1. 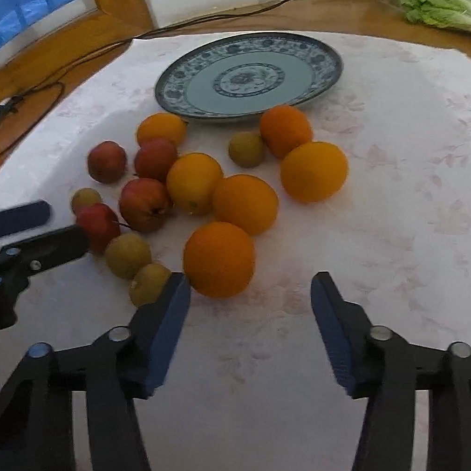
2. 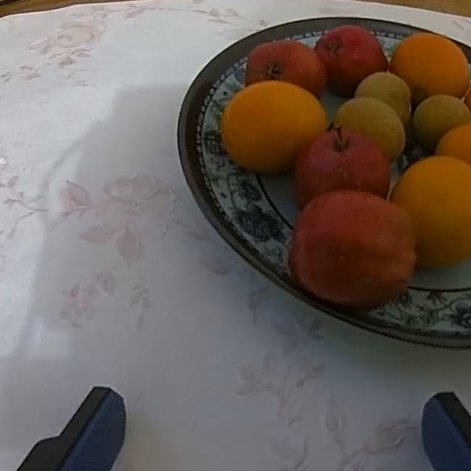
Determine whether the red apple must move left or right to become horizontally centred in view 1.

right

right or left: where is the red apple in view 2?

right

